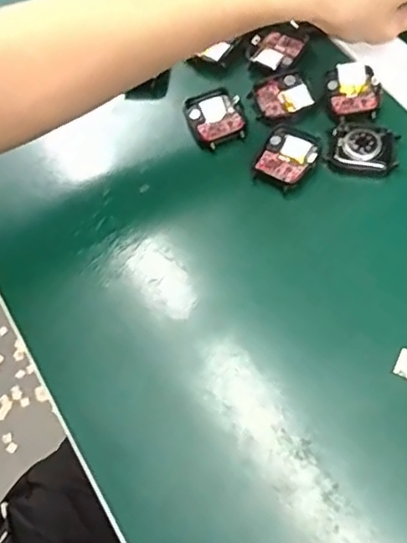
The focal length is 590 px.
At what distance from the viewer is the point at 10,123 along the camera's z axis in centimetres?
33.7

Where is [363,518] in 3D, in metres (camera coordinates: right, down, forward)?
(0.082, 0.125, 0.302)

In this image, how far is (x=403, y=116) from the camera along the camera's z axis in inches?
15.58

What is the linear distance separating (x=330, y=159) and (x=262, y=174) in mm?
46

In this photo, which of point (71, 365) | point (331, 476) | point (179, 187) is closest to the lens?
point (331, 476)

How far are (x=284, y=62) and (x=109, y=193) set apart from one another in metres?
0.160

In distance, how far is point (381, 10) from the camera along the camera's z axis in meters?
0.372

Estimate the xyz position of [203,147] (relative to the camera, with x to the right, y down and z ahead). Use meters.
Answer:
(0.001, -0.086, 0.407)

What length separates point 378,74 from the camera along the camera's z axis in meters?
0.406

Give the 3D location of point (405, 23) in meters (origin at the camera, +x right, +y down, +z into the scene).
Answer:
(0.143, -0.175, 0.404)

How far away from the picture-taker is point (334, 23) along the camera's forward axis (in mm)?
371

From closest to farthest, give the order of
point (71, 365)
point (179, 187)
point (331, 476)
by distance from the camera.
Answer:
point (331, 476) → point (71, 365) → point (179, 187)

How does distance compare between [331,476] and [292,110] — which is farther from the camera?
[292,110]

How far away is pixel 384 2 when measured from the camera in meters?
0.367

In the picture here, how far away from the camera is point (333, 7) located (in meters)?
0.358

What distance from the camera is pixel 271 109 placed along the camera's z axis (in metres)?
0.409

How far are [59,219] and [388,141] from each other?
228 millimetres

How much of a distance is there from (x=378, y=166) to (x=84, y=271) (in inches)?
7.95

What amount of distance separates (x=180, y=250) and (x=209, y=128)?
91 mm

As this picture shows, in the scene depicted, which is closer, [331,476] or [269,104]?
[331,476]

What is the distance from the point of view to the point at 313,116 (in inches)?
15.88

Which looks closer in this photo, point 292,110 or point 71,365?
point 71,365

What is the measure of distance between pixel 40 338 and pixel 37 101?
14.0 centimetres
